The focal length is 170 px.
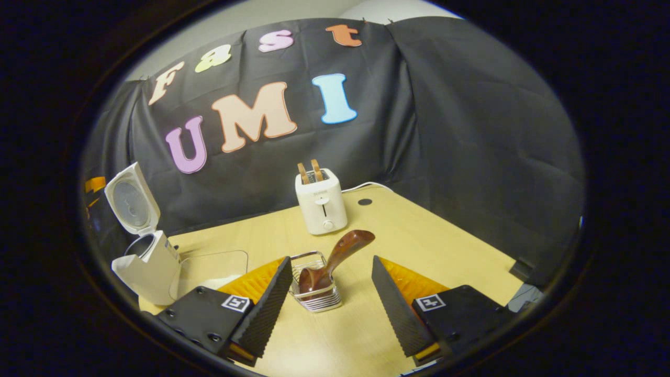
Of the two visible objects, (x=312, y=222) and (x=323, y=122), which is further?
(x=323, y=122)

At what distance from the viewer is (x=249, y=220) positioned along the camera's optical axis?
2.167 ft

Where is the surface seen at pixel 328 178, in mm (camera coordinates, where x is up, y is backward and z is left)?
(48, -489, 22)

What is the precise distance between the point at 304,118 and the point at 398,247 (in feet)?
2.33

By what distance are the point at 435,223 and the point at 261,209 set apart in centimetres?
75.8

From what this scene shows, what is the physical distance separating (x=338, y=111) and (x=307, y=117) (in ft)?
0.50

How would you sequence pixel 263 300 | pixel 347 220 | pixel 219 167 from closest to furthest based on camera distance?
pixel 263 300
pixel 347 220
pixel 219 167

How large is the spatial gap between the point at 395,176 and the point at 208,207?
3.386 ft

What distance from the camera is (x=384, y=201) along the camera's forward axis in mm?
631

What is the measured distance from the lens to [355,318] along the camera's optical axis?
0.705ft

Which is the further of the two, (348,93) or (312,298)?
(348,93)

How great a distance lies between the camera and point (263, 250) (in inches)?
17.76

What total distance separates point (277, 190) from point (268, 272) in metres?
0.71

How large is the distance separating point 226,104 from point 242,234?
0.68 meters

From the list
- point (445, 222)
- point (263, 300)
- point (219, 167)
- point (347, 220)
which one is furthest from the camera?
point (219, 167)

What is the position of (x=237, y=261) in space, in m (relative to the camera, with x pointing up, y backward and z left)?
(-0.235, -0.404, 0.298)

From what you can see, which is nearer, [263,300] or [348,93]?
[263,300]

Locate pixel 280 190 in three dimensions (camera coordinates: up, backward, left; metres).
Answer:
(0.010, -0.778, 0.265)

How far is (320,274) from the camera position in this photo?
21.9 centimetres

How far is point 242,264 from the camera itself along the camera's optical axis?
389mm

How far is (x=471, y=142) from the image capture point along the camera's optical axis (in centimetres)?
58.7

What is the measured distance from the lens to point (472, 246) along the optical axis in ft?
0.98

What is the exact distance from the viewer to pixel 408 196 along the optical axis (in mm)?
897
